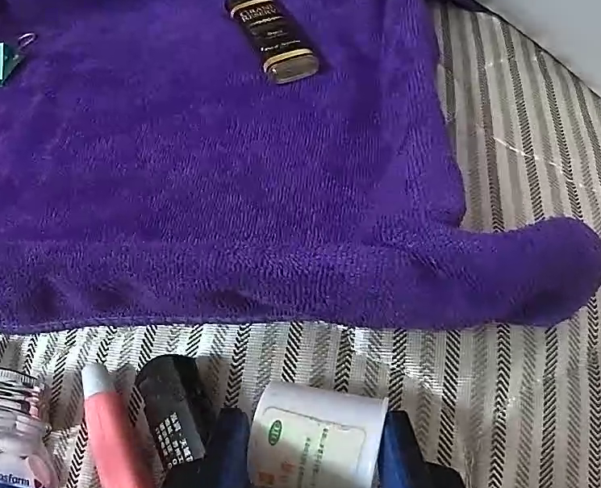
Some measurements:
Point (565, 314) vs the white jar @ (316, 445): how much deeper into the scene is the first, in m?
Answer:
0.031
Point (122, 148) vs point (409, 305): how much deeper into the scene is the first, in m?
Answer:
0.078
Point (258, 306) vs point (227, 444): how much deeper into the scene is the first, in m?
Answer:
0.035
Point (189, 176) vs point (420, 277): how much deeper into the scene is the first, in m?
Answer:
0.068
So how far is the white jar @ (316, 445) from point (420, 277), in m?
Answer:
0.047
